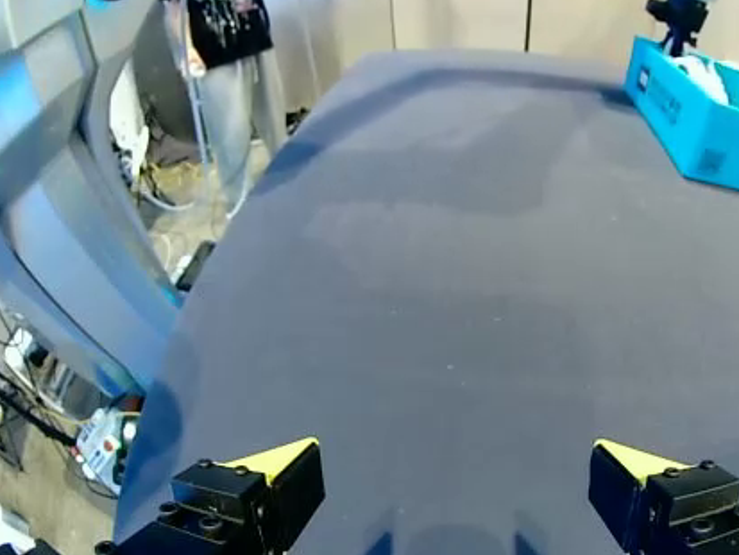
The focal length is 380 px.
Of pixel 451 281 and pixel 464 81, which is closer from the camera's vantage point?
pixel 451 281

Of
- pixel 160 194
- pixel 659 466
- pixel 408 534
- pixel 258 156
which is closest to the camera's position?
pixel 659 466

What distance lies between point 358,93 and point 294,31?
174.5 centimetres

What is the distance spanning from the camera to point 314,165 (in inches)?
21.45

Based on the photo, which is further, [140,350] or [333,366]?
[140,350]

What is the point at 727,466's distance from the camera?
171 mm

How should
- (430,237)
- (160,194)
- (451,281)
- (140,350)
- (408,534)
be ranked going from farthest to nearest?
(160,194) > (140,350) > (430,237) > (451,281) > (408,534)

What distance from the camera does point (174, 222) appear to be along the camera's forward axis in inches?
78.74

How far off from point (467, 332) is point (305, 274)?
7.17 inches

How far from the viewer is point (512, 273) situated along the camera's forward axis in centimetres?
34.6

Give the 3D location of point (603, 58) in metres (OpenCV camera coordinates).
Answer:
(1.070, -1.142, 1.374)

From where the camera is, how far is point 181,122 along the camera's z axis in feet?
8.295

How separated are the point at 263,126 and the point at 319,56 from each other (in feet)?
2.648

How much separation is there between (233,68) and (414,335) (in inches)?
56.23

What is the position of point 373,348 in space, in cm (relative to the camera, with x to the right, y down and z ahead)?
(0.2, 6.1, 32.3)

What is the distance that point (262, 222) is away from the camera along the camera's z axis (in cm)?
47.7

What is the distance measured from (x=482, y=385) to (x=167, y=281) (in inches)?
28.38

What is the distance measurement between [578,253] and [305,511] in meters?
0.356

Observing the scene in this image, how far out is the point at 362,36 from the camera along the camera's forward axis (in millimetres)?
1903

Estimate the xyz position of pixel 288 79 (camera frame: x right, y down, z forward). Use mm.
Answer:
(-591, -1286, 2209)

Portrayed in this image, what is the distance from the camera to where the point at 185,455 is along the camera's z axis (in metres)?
0.289

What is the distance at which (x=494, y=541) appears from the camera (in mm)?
200

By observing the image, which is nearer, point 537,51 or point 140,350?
point 140,350
